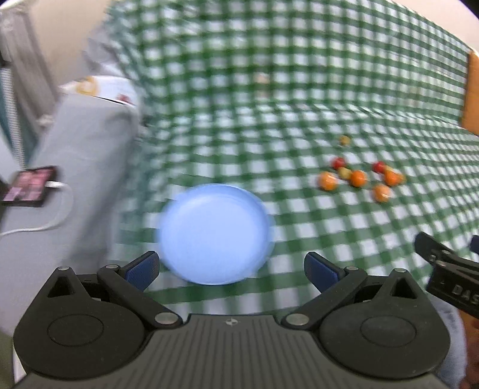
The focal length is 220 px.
Determine whether the blue bowl is narrower than 10 inches. Yes.
For the log: distance between the green checked cloth at (269, 90) and the blue bowl at (214, 233) in inches? Approx. 18.6 inches.
